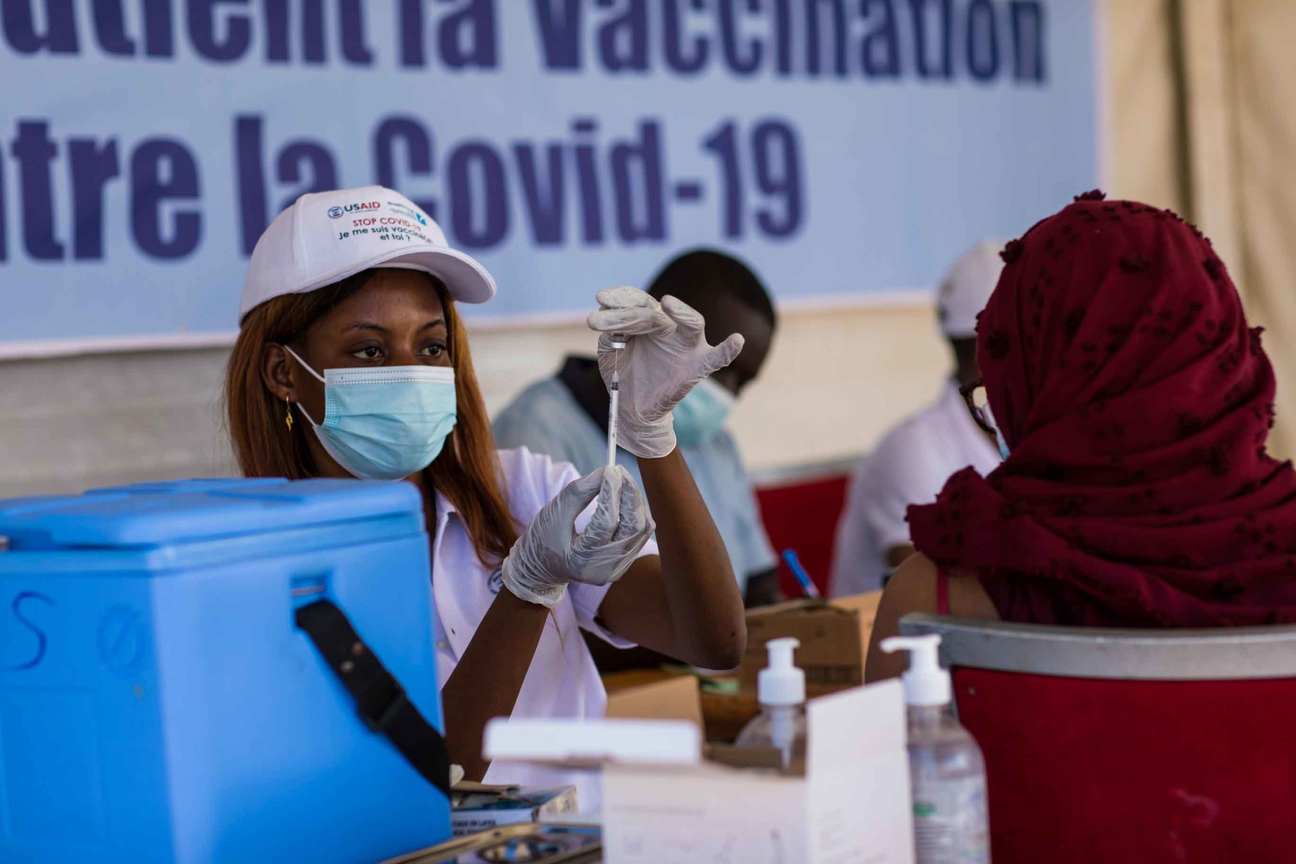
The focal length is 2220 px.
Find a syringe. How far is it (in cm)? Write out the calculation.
Location: (614, 396)
Edges: (609, 467), (618, 334)
Size in the image = √((618 - 609)² + (467 - 334)²) = 133 px
True size ≈ 12.2 cm
Depth = focal length × true size / size in the image = 2220 × 12.2 / 133 = 203.6 cm
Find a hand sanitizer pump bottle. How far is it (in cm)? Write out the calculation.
Location: (941, 763)
Edges: (915, 636), (962, 862)
Size in the image = √((962 - 915)² + (862 - 636)²) = 231 px
True size ≈ 16.1 cm
Depth = focal length × true size / size in the image = 2220 × 16.1 / 231 = 154.7 cm
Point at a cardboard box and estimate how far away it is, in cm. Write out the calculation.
Location: (817, 637)
Edges: (746, 649), (873, 631)
Size in the image = √((873 - 746)² + (649 - 631)²) = 128 px
True size ≈ 15.2 cm
Depth = focal length × true size / size in the image = 2220 × 15.2 / 128 = 263.6 cm
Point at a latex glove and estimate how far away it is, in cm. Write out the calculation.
Location: (653, 362)
Edges: (651, 296), (656, 457)
Size in the image = √((656 - 651)² + (457 - 296)²) = 161 px
True size ≈ 14.7 cm
Depth = focal length × true size / size in the image = 2220 × 14.7 / 161 = 202.7 cm
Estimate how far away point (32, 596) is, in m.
1.60
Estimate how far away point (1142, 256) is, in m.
1.69
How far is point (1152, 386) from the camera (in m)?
1.67
